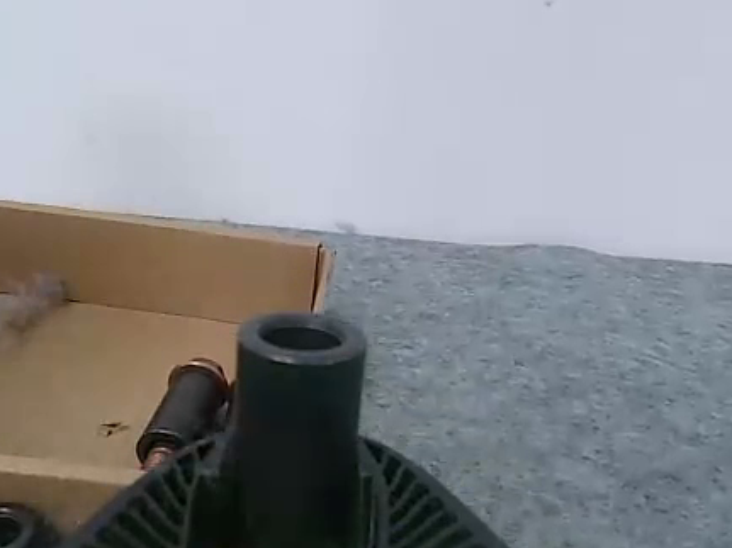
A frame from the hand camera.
Need the camera-distance difference: point (625, 211) minus the upright black cylindrical sleeve @ (299, 418). [centimeters] Digits only.
=> 32
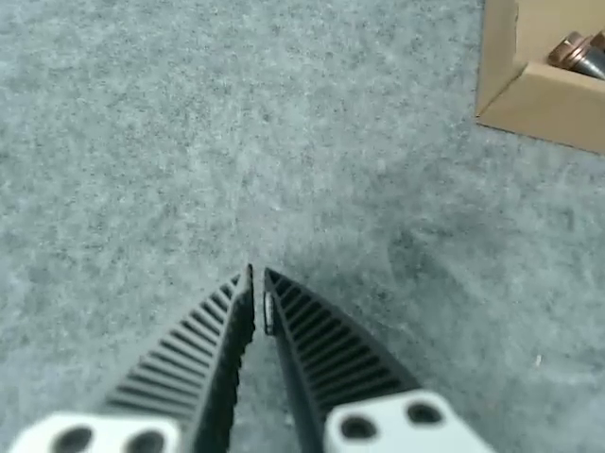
Need the camera-distance difference: point (530, 417) minus point (164, 360). [centimeters] Digits only.
=> 6
